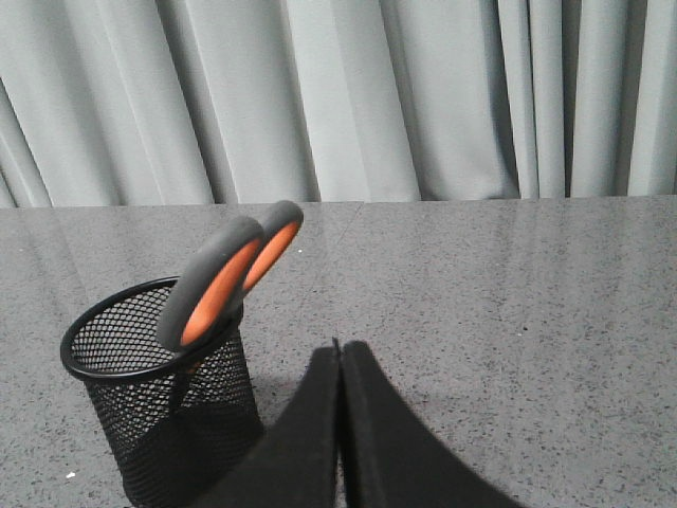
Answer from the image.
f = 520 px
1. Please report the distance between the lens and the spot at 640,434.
279 millimeters.
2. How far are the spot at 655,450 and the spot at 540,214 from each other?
308 millimeters.
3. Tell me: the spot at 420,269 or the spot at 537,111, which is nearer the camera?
The spot at 420,269.
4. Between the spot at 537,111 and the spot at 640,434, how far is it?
382 millimeters.
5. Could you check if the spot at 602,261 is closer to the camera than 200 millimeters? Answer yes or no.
No.
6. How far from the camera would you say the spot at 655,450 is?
269 millimeters.
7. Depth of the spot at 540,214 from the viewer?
542 millimeters.
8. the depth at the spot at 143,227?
661 millimeters.
